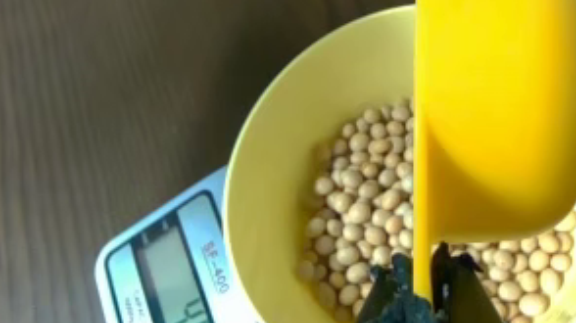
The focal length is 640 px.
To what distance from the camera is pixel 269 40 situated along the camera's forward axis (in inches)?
12.99

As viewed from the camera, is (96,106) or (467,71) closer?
(467,71)

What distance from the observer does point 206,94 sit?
330 millimetres

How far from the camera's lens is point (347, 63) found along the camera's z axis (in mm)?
219

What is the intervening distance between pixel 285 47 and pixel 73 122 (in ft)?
0.385

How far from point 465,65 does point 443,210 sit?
0.022m

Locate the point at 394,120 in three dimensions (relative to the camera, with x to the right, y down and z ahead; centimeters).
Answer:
(3.9, -1.5, 23.0)

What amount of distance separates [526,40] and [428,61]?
1.5 cm

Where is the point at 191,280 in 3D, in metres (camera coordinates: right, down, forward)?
(-0.036, 0.046, 0.270)

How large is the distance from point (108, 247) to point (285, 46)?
12.3 centimetres

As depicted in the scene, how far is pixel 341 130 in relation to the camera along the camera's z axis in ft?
0.765

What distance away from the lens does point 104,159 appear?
13.22 inches

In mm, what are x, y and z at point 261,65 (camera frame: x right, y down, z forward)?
(-12, -49, 325)

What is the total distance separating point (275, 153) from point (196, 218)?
0.238ft

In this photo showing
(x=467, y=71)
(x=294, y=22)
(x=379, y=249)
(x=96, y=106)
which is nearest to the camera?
(x=467, y=71)

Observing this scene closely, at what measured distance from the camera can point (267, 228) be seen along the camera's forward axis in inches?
8.31

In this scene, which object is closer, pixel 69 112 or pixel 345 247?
pixel 345 247

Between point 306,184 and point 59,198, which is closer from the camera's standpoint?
point 306,184

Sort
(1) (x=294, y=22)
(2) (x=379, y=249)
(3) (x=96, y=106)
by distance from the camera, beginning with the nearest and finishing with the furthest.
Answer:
(2) (x=379, y=249), (1) (x=294, y=22), (3) (x=96, y=106)

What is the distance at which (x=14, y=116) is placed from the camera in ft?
1.212

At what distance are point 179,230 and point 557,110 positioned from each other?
0.211m

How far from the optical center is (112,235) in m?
0.316

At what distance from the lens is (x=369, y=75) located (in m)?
0.224
